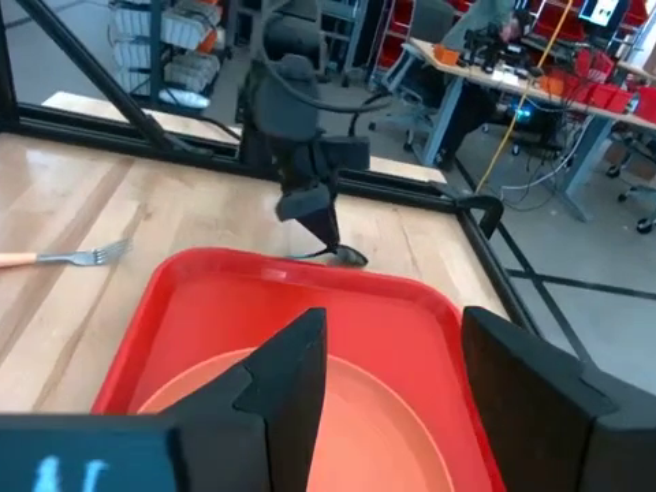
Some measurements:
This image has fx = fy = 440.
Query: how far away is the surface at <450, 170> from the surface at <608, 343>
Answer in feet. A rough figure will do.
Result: 6 feet
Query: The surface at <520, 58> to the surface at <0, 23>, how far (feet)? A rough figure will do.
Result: 9 feet
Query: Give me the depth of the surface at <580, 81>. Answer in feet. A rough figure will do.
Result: 9 feet
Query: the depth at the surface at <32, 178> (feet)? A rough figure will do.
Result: 2 feet
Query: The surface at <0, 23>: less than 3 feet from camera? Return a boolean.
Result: True
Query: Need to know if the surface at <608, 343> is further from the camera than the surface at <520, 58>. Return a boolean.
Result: False
